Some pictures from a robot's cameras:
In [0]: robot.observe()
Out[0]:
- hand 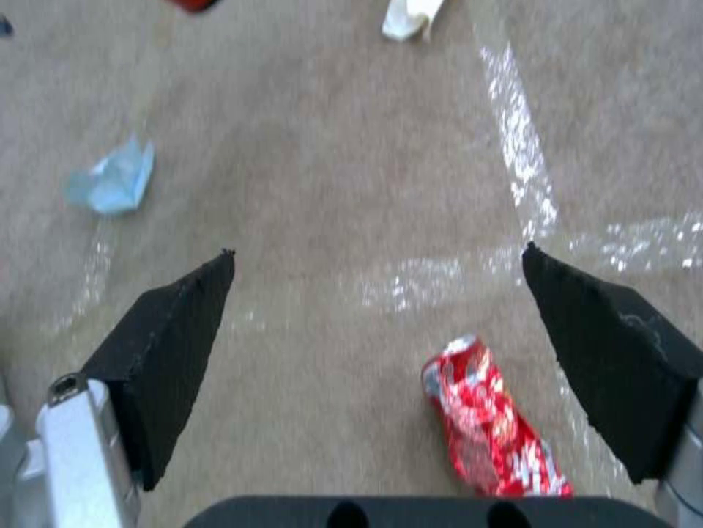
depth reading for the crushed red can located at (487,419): 28.5 centimeters
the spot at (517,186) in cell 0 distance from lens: 40.2 centimeters
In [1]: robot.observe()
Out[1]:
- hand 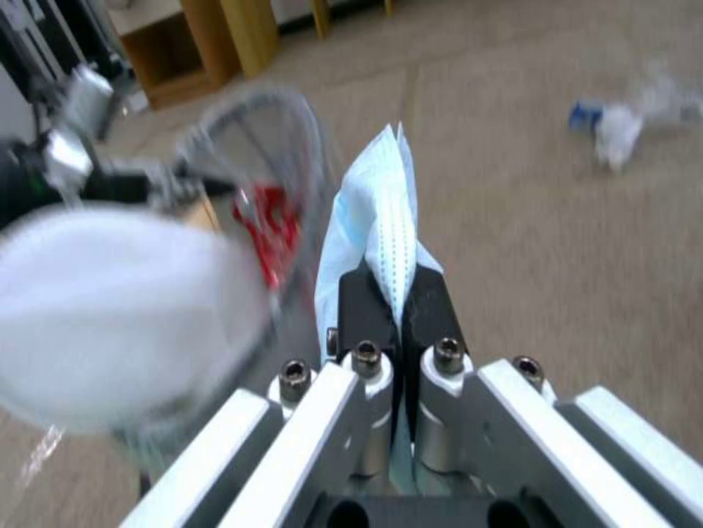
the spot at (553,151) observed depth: 70.1 centimeters
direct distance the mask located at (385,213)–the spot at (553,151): 71.9 centimeters
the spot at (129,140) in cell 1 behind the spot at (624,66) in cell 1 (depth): 81.3 centimeters
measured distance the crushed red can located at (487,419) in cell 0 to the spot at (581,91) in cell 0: 33.8 centimeters
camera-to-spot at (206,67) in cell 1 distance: 163.5 centimeters
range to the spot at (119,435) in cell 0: 7.2 centimeters
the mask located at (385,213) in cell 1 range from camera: 11.5 centimeters
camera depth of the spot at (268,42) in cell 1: 177.6 centimeters
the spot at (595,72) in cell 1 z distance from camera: 83.1 centimeters
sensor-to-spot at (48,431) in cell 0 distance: 6.3 centimeters
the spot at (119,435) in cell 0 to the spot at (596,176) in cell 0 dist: 45.6 centimeters
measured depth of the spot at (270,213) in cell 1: 34.4 centimeters
